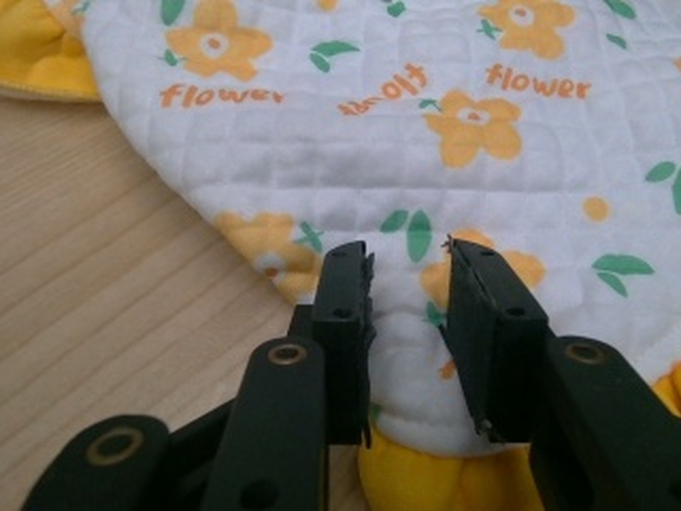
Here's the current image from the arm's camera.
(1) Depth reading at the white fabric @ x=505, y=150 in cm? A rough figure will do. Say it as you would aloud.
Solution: Twelve centimetres.
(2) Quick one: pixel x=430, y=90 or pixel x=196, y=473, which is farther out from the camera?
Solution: Pixel x=430, y=90.
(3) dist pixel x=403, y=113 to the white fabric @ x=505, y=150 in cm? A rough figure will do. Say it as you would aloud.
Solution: Three centimetres.
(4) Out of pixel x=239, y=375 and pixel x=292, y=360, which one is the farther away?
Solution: Pixel x=239, y=375.
